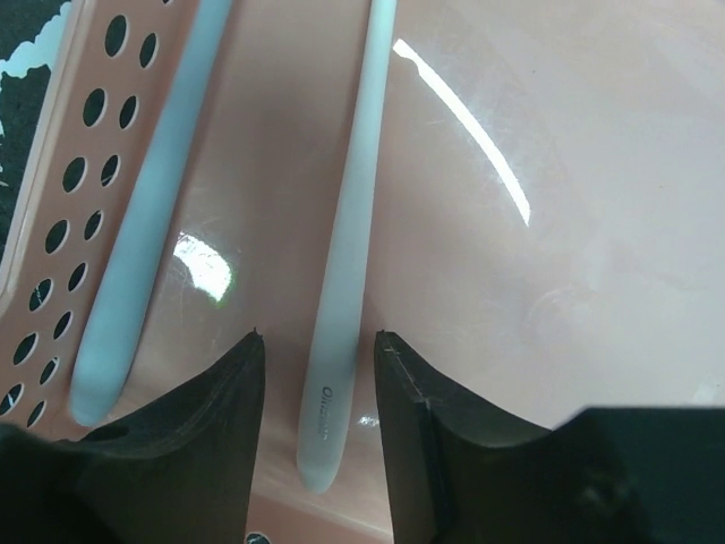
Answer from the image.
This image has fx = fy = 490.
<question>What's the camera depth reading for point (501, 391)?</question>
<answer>About 16.0 cm.</answer>
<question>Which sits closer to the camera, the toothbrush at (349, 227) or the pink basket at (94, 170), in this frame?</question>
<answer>The pink basket.</answer>
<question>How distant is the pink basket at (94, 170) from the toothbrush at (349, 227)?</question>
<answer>About 6.8 cm.</answer>
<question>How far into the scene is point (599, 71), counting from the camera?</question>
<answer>About 13.5 cm.</answer>
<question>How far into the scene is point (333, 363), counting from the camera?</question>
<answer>About 15.3 cm.</answer>
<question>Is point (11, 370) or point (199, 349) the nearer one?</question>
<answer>Point (11, 370).</answer>
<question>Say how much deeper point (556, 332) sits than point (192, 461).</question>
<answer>About 9.3 cm.</answer>
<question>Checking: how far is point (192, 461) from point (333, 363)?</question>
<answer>About 9.2 cm.</answer>
